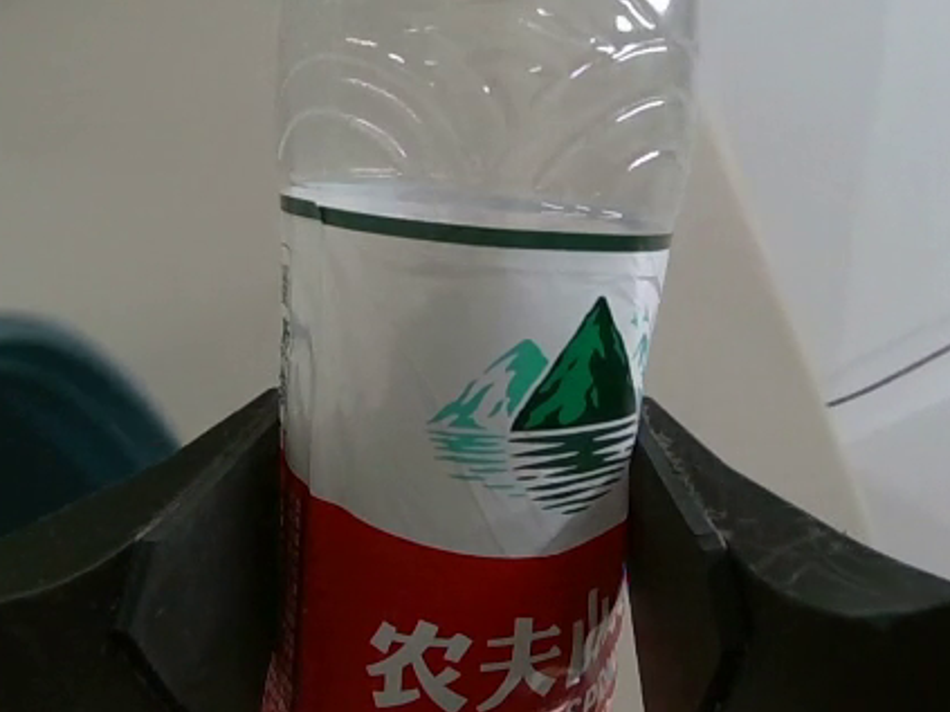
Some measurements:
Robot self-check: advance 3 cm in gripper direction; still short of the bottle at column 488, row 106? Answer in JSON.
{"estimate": false}
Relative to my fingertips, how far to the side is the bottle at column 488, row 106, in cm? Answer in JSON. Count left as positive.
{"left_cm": -0.5}
